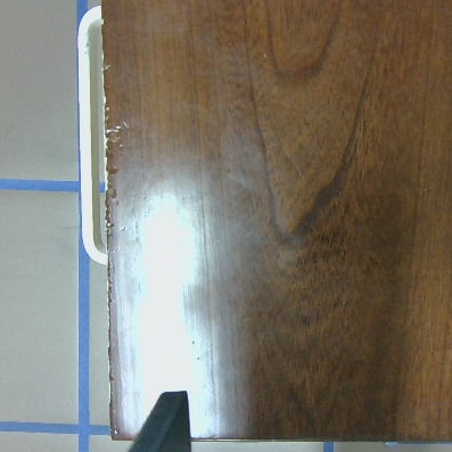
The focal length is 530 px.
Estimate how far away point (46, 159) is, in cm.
50.4
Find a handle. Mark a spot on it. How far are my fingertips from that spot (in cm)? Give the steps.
Where the fingertips would meet: pixel (345, 399), depth ≈ 16.0 cm
Handle: pixel (92, 17), depth ≈ 33.8 cm
Forward = object depth − fingertip depth = 33.8 − 16.0 = 17.8 cm
Right of the fingertips ≈ -14.8 cm
Down from the fingertips ≈ -18.1 cm
Distance = √(forward² + right² + down²) = √(17.8² + (-14.8)² + (-18.1)²) = 29.4 cm
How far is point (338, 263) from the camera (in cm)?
29.9
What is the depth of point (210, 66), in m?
0.289
